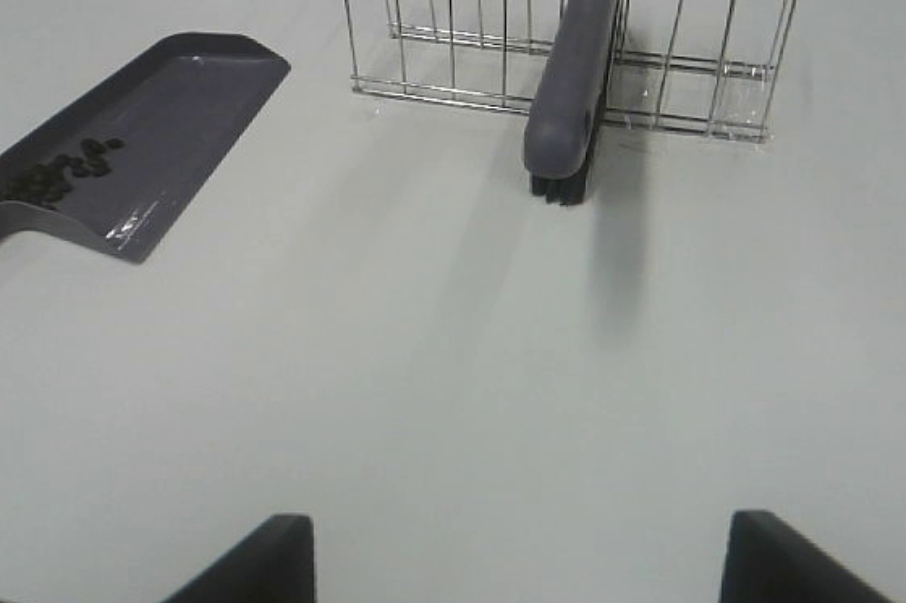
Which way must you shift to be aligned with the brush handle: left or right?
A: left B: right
B
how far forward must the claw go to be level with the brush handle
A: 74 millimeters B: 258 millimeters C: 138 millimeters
B
